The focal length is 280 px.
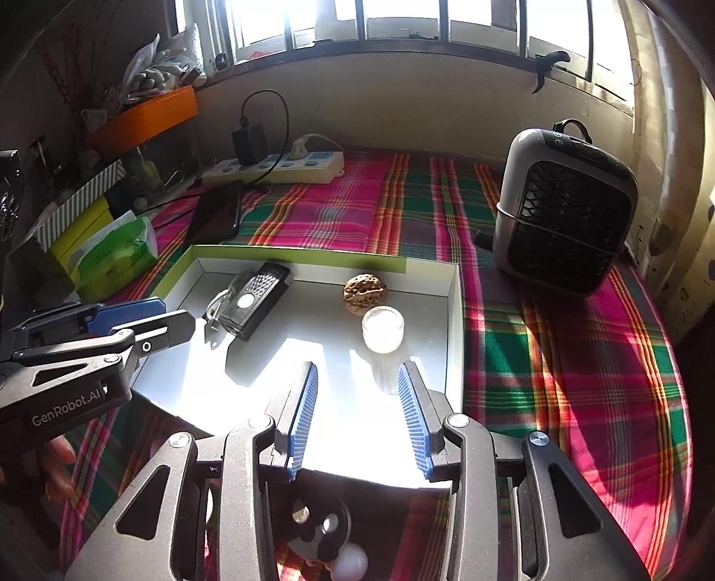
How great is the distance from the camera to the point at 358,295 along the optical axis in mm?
187

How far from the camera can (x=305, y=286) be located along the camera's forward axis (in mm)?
228

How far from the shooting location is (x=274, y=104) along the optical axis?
0.420 meters

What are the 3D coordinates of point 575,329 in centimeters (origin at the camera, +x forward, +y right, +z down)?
(17.8, 18.7, 2.5)

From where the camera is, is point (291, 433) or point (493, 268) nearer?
point (291, 433)

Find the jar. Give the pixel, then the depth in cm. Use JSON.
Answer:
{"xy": [383, 330], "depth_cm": 17.6}

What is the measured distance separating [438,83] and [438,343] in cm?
42.8

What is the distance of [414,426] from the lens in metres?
0.087

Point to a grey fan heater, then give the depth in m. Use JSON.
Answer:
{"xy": [565, 219], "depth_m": 0.154}

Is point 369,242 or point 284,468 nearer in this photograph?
point 284,468

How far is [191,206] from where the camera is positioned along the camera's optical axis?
0.378 m

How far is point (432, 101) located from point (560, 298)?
38.0cm

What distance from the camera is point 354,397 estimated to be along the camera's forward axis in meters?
0.163

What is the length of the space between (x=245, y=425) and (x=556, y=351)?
0.210 metres

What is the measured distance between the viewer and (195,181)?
1.535 ft

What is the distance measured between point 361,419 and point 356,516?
60mm

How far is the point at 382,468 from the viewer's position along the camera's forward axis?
13.3cm

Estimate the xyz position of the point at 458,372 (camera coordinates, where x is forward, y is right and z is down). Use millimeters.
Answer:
(135, 54, 39)

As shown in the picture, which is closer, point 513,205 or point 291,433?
point 291,433
